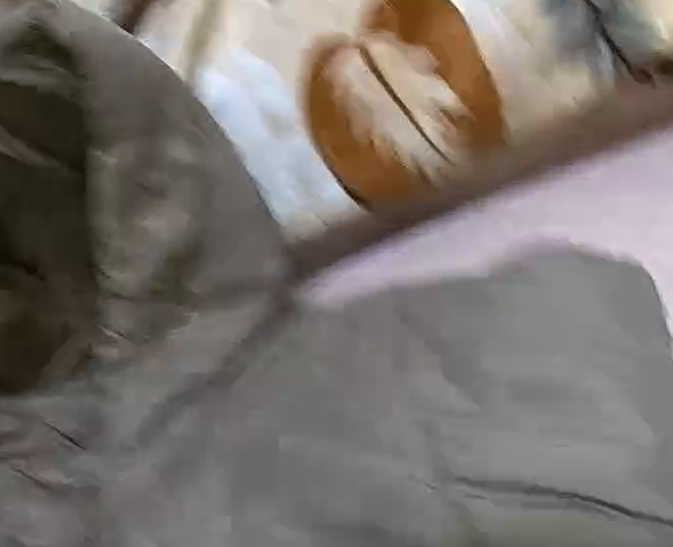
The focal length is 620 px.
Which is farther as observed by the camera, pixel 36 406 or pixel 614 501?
pixel 36 406

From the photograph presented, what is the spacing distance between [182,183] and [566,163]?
0.711ft

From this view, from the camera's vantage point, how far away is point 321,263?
395 mm

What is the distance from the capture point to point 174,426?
288 mm

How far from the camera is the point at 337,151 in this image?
1.156ft

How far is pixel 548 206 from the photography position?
0.331 metres

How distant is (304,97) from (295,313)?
12.8 centimetres

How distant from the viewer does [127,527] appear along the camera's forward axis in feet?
0.867

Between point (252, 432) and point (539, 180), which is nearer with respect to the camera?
point (252, 432)

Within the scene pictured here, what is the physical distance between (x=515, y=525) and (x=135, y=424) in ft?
0.720

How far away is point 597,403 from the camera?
150 millimetres

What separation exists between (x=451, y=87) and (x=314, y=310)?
137mm

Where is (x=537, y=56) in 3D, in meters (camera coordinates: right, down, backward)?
(0.097, -0.116, -0.295)

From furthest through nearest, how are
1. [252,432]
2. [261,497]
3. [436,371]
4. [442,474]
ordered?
[252,432] → [261,497] → [436,371] → [442,474]

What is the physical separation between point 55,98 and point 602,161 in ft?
0.949

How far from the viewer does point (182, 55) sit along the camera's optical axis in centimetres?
36.3

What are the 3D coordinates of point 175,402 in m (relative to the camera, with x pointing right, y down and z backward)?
(-0.079, 0.059, -0.292)

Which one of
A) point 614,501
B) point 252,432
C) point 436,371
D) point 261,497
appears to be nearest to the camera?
point 614,501

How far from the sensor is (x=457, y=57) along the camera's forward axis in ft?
1.022

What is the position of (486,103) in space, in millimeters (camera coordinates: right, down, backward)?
(74, -93, -314)

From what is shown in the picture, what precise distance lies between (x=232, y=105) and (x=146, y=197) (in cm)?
11.1

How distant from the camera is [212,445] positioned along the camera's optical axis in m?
0.267

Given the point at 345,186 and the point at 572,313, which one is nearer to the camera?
the point at 572,313
